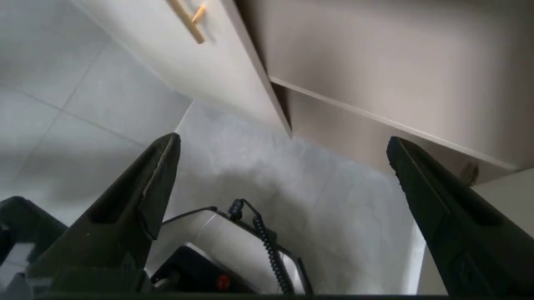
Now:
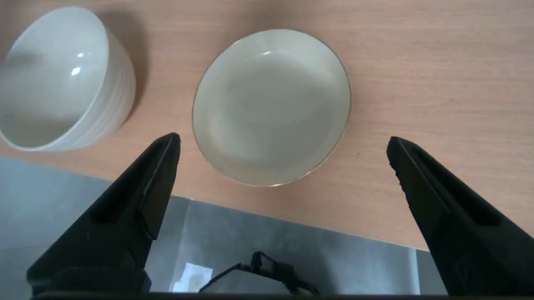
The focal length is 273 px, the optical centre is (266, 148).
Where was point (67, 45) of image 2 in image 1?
out of view
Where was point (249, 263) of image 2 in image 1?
[226, 211]
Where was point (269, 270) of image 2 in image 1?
[249, 224]
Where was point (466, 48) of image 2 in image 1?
out of view
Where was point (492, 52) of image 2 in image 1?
out of view
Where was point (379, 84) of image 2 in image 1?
out of view
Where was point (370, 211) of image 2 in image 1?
out of view
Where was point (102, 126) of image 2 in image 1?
out of view
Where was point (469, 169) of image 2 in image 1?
out of view
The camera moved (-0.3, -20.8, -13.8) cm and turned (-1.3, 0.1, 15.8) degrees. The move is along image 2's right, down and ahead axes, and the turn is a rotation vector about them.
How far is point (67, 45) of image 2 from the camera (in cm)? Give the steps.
In image 1: out of view, so can't triangulate
Estimated depth ~ 33.1 cm
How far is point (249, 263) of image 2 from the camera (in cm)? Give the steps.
In image 1: (226, 211)
Lens distortion: small
Corrected for the turn = (226, 211) rotated by (1.3, -0.1, -15.8) degrees = (243, 213)
Disparity in y = 213 - 263 = -50 px
Pixels from centre = 213 - 148 = 65 px
Depth = (focal length * move down - pixels from centre * move ahead) / disparity = (273 * (-20.8) - 65 * (-13.8)) / (-50) = (-5678.4 - (-897)) / (-50) = -4781.4 / (-50) = 95.6 cm
